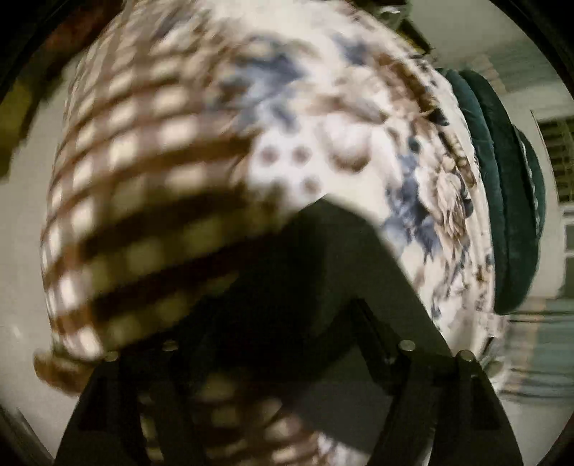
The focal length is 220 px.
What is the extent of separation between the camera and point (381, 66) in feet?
0.52

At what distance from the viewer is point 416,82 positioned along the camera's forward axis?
0.658 feet

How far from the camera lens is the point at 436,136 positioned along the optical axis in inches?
8.08

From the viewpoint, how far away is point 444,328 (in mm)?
200

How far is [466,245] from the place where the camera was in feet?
0.78

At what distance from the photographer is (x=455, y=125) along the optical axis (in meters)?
0.26

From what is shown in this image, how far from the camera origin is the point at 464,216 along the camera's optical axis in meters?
0.23

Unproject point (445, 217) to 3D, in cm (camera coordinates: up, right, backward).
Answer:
(2.7, 17.1, -19.1)

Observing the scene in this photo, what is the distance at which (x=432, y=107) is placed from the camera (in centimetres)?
21.5

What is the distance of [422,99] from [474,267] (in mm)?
278

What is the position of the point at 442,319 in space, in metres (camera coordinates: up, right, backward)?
(-0.089, 0.179, -0.194)

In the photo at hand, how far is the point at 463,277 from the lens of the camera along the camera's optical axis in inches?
9.07

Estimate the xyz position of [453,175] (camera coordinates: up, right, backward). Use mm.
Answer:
(91, 225, -223)

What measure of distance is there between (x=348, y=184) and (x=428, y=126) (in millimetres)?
188
